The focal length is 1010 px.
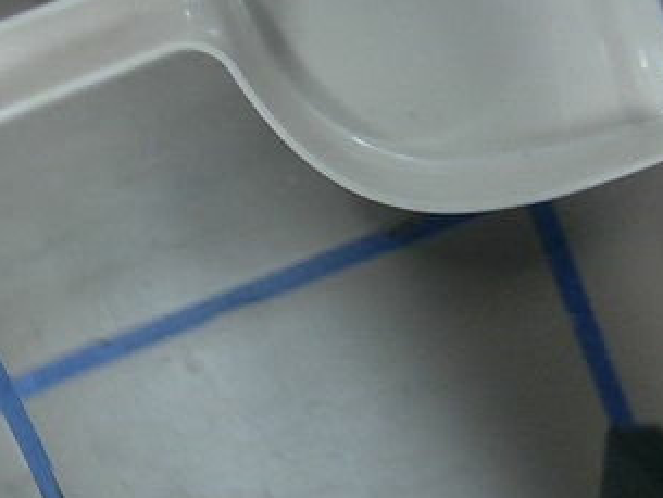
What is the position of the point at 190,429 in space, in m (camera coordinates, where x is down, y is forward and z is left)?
(0.078, 0.434, 0.061)

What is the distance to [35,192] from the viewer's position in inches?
16.47

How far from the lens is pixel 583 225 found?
16.75 inches

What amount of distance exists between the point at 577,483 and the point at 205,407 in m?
0.16

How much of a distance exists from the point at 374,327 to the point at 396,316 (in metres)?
0.01

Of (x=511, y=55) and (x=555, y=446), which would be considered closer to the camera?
(x=511, y=55)

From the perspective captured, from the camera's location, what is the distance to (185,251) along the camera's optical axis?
1.389ft

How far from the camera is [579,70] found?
38.6 centimetres

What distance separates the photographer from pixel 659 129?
1.253ft

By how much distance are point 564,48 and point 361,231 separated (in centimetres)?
10.7

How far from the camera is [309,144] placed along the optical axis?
0.37 metres

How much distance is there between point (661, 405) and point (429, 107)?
0.16m

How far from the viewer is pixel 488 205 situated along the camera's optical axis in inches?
14.53

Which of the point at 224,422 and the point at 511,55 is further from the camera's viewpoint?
the point at 224,422

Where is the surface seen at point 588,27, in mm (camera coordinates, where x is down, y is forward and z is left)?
(-82, 384, -94)

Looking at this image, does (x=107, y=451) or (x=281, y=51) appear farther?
(x=107, y=451)

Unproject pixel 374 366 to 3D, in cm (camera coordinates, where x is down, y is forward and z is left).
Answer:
(5.0, 43.2, -1.8)

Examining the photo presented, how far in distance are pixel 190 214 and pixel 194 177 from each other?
0.62 inches

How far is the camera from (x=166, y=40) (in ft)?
1.17

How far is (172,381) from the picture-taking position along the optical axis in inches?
16.95

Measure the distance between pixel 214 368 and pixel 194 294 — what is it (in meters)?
0.03
